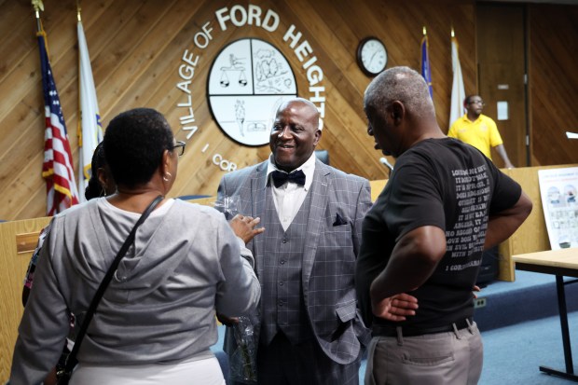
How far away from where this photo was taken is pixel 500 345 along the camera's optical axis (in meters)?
4.78

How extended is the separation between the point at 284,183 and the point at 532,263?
1.96m

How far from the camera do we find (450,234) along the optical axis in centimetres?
178

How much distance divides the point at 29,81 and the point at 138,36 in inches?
46.0

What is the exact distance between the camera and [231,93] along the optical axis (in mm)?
7227

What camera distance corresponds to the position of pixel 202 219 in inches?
64.5

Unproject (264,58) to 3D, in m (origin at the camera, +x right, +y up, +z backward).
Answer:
(-0.26, 1.44, -7.43)

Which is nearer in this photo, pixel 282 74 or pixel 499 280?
pixel 499 280

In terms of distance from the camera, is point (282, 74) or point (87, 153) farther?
point (282, 74)

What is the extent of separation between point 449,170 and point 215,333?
712 millimetres

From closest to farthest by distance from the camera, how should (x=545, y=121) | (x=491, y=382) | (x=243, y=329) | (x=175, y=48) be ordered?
(x=243, y=329), (x=491, y=382), (x=175, y=48), (x=545, y=121)

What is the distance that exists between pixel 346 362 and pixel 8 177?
4697 mm

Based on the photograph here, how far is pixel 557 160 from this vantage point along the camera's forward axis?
10070mm

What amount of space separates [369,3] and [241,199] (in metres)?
6.38

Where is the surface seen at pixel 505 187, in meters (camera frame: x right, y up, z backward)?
(0.62, 0.01, -1.99)

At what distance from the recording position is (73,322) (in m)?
1.84

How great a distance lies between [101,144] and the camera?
2074mm

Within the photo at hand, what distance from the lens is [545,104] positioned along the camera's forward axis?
9.95 meters

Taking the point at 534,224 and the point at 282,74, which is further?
the point at 282,74

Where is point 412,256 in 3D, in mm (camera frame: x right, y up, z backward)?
(290, -151, -1633)

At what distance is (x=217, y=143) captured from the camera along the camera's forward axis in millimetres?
7191

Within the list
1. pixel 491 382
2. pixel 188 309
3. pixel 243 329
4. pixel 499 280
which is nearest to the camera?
pixel 188 309

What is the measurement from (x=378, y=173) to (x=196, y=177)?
2.40 meters
